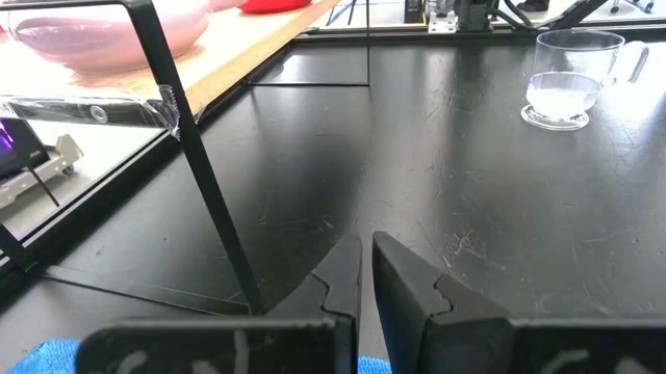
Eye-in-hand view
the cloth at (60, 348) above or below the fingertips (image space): below
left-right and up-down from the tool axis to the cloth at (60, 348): 0.17 m to the left, 0.09 m down
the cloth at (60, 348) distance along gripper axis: 0.05 m
